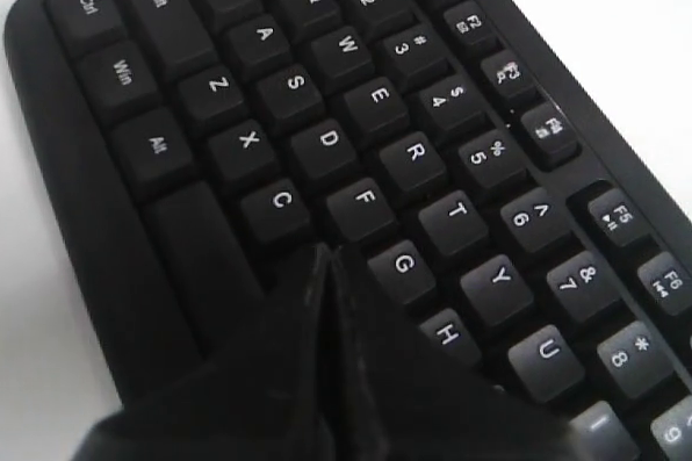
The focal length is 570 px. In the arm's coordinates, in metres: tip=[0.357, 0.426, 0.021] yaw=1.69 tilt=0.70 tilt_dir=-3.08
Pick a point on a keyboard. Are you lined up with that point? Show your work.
Keyboard: at (282, 78)
Where the gripper would land, going straight down: (320, 324)
Error right in the image ~ -0.011 m
Error up in the image ~ 0.067 m
Image right, in the arm's axes = (cos(yaw), sin(yaw)) = (cos(1.69), sin(1.69)) = (-0.119, 0.993)
Image up, in the arm's axes = (-sin(yaw), cos(yaw)) = (-0.993, -0.119)
Move = error right * image right + error up * image up = -0.011 * (-0.119, 0.993) + 0.067 * (-0.993, -0.119) = (-0.065, -0.019) m
Goal = tip + move = (0.357, 0.426) + (-0.065, -0.019) = (0.292, 0.407) m
Length of the move = sqrt((-0.065)**2 + (-0.019)**2) = 0.068 m
Lined up (within 0.02 m)? 0.068 >= 0.02, so no
